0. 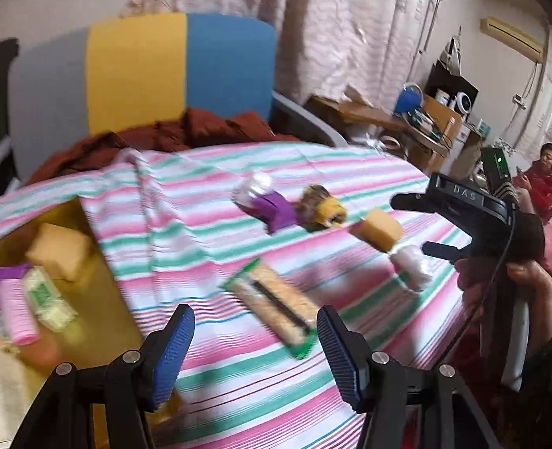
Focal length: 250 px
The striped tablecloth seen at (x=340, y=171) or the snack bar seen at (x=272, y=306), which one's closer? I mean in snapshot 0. the snack bar
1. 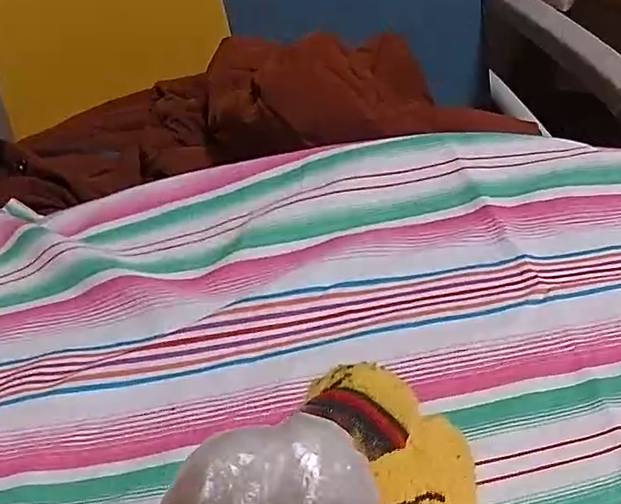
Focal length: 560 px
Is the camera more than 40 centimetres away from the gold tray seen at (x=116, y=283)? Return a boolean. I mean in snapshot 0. false
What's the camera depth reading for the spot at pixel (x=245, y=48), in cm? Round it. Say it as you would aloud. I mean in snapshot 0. eighty centimetres
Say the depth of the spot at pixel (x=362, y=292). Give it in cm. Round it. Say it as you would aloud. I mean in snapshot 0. twenty-nine centimetres
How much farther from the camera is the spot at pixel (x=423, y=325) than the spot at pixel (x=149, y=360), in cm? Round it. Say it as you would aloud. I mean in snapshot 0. twenty centimetres
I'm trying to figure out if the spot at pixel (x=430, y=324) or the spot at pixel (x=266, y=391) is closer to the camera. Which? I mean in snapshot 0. the spot at pixel (x=266, y=391)
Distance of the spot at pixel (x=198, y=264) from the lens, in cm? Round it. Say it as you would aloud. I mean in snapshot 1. twenty-nine centimetres
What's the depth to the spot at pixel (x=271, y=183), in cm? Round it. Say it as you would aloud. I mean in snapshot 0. thirty-eight centimetres
